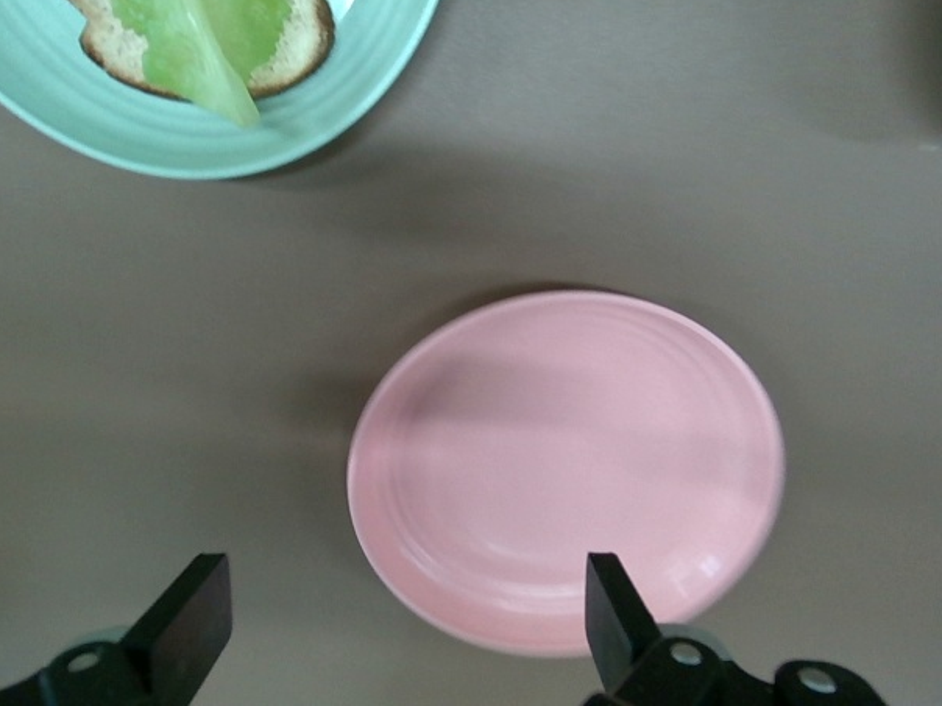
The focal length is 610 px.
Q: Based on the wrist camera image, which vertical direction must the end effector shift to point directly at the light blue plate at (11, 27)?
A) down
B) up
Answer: B)
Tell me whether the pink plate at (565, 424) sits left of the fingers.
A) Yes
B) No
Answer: B)
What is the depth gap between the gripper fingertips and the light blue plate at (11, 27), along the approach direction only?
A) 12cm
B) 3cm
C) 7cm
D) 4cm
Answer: C)
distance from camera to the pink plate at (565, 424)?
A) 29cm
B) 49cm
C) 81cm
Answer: A)
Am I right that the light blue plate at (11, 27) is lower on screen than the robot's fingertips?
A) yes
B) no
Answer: B)
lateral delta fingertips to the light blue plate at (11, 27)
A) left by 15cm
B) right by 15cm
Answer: A)
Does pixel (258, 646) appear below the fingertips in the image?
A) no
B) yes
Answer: B)
